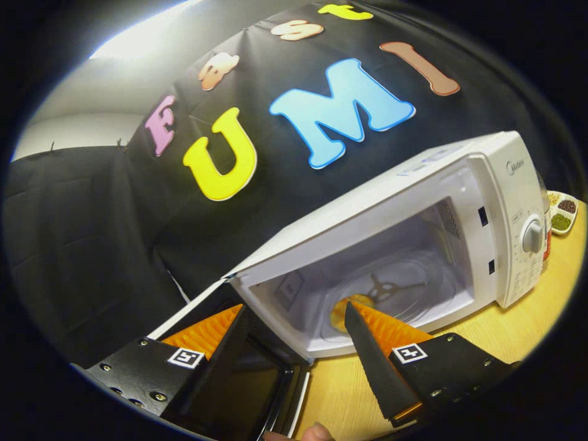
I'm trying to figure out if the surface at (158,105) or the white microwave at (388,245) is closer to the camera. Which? white microwave at (388,245)
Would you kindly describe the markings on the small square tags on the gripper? Black-and-white marker patterns
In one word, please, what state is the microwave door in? Open
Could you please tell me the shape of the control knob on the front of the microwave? Round, with a raised grip
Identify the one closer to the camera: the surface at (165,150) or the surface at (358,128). surface at (358,128)
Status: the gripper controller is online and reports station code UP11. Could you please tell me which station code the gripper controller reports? The gripper controller reports station code UP11.
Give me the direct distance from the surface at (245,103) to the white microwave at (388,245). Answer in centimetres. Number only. 63.9
